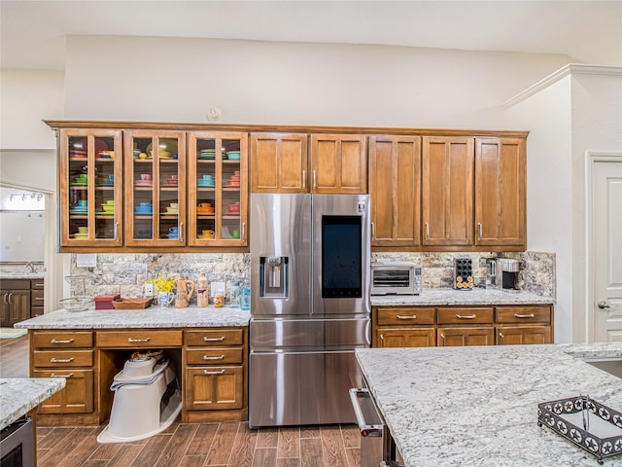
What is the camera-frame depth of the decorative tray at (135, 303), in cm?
297.5
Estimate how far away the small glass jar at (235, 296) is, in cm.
315.6
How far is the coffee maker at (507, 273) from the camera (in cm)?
335.7
